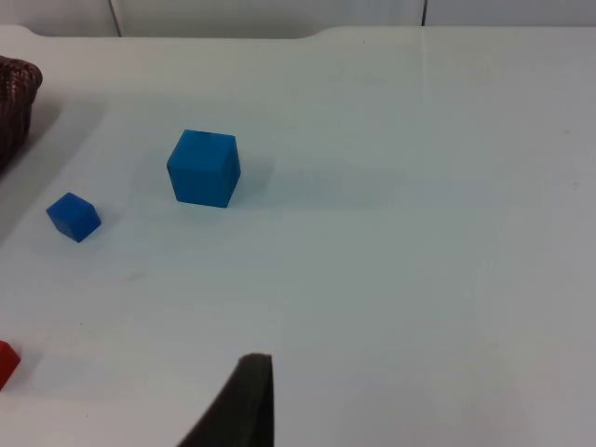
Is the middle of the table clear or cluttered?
Mostly clear
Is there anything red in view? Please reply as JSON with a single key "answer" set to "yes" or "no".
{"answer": "yes"}
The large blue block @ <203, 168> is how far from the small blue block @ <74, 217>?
12.0 centimeters
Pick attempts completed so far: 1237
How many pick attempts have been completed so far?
1237 pick attempts
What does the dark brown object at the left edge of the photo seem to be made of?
Woven wicker or a similar fibre
